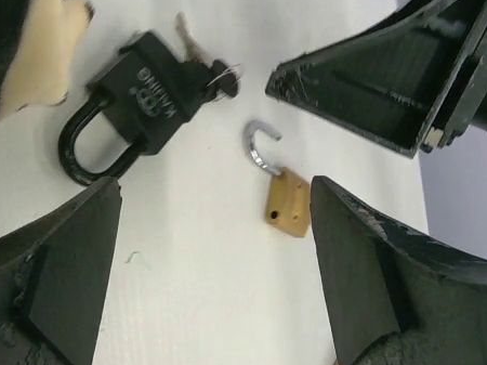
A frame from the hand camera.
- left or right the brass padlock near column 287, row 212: Right.
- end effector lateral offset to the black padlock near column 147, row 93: Left by 3.7 cm.
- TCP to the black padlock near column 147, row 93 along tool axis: 8.2 cm.
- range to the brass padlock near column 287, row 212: 32.7 cm.
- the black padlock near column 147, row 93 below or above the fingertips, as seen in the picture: Above.
